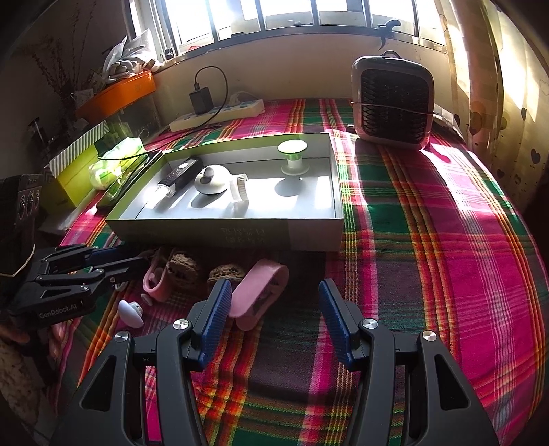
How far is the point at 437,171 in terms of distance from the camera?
8.30 inches

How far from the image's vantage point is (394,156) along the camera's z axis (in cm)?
24.0

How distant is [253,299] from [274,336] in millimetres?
31

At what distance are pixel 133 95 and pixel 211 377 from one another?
2.135ft

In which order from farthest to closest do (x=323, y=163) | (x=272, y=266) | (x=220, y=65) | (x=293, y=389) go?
(x=220, y=65)
(x=323, y=163)
(x=272, y=266)
(x=293, y=389)

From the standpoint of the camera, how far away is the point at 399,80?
0.179m

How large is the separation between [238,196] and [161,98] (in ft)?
2.037

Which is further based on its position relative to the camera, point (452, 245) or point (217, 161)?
point (217, 161)

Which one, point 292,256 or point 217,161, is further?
point 217,161

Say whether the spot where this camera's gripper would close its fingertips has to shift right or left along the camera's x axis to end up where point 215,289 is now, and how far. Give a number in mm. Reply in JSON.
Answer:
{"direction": "left", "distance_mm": 31}

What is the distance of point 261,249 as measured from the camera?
0.542 feet

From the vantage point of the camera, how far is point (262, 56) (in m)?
0.421

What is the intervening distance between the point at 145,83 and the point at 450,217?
0.742m

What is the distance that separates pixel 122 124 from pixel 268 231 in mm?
589

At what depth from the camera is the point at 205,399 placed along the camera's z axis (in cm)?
9.6

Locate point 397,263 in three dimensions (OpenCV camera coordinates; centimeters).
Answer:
(9.6, 2.6, 14.1)

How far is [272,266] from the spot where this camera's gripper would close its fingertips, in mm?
14

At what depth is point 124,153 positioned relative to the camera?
34.8 centimetres

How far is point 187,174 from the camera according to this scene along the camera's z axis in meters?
0.253

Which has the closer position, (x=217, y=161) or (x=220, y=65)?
(x=217, y=161)

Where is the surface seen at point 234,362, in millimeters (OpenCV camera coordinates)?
(-25, 84, 113)

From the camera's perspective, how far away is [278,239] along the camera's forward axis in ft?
0.504

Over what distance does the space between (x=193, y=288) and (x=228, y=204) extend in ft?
0.316

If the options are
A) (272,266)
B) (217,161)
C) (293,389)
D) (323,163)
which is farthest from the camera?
(217,161)

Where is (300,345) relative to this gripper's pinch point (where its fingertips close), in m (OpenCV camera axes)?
(0.016, 0.035, -0.013)

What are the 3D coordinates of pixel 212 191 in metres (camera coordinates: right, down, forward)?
(-0.067, -0.043, 0.224)

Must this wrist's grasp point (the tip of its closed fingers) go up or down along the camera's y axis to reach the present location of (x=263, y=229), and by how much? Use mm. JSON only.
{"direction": "up", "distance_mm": 37}
